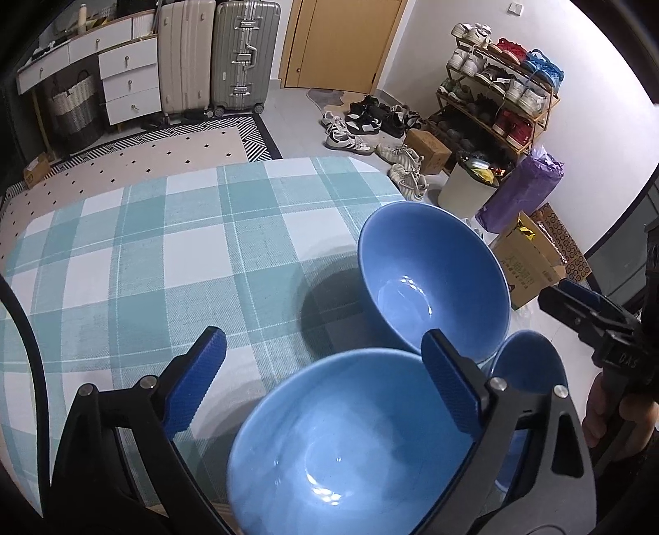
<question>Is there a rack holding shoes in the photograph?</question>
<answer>Yes, a rack with several tiers of shoes stands against the wall.</answer>
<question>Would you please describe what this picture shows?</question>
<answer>A gripper's jaws are positioned near blue bowls at a table with a checked covering, in a room with suitcases, a door and a rack of shoes in the background.</answer>
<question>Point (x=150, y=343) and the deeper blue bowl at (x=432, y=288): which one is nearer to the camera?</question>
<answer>point (x=150, y=343)</answer>
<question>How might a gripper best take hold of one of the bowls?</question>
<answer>Pinch it gently by the rim.</answer>
